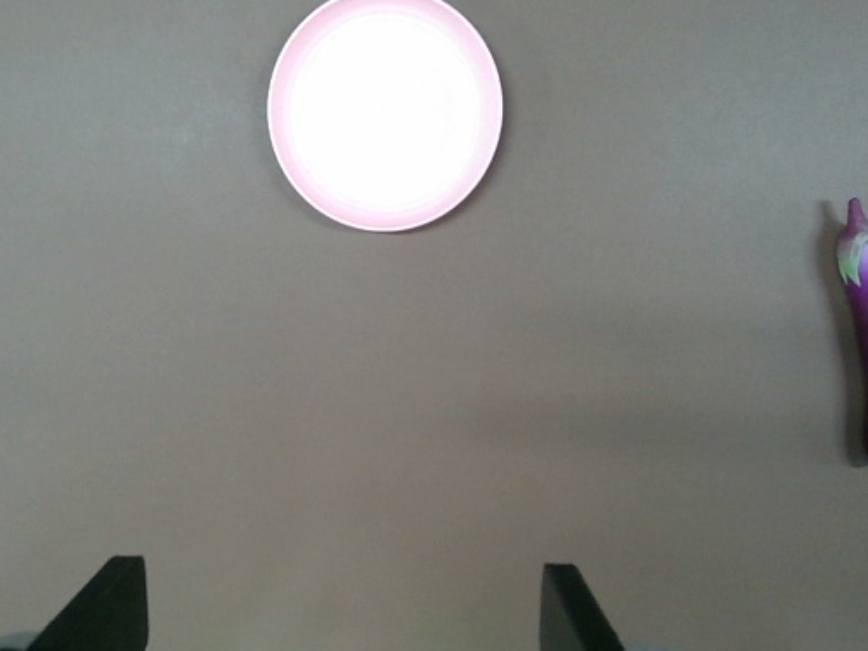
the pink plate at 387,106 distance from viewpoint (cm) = 58.0
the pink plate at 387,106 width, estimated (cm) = 19.6
